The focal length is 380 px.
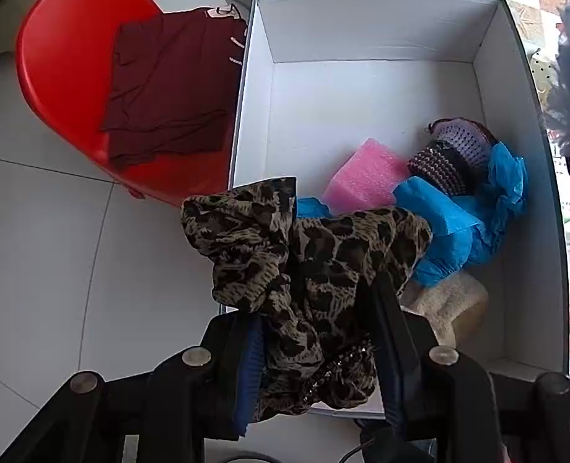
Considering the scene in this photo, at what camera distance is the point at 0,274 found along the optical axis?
3.308 feet

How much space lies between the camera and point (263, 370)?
3.89 inches

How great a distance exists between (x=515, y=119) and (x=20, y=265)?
1.288 m

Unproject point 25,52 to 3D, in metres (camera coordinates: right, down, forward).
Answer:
(-0.428, -0.268, 0.457)

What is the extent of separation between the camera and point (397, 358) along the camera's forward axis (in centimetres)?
8.1

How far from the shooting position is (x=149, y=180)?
0.651 m

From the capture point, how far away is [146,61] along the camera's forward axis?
63.5 centimetres

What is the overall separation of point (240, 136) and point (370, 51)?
17.1 cm

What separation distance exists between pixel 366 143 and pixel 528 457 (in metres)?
0.261

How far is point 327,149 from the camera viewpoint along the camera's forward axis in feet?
1.039

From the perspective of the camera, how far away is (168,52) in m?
0.643

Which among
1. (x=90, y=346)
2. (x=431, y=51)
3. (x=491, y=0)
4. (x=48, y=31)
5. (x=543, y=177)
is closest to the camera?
(x=543, y=177)

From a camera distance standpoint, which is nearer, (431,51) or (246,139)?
(246,139)

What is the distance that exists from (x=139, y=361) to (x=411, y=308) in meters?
0.845

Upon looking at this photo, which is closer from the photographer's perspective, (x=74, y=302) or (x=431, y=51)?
(x=431, y=51)

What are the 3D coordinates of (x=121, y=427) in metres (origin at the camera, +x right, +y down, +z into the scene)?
(-0.036, 0.044, 0.070)

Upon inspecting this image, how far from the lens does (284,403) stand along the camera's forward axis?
0.111 metres

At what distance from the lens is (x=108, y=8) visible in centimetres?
54.9

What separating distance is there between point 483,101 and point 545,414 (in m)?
0.318

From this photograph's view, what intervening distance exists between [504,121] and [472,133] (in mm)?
39

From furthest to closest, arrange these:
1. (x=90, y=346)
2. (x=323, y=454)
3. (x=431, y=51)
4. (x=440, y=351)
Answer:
(x=90, y=346)
(x=323, y=454)
(x=431, y=51)
(x=440, y=351)

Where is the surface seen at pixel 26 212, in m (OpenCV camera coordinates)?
(-0.835, -0.036, 1.025)

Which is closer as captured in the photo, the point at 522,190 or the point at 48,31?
the point at 522,190
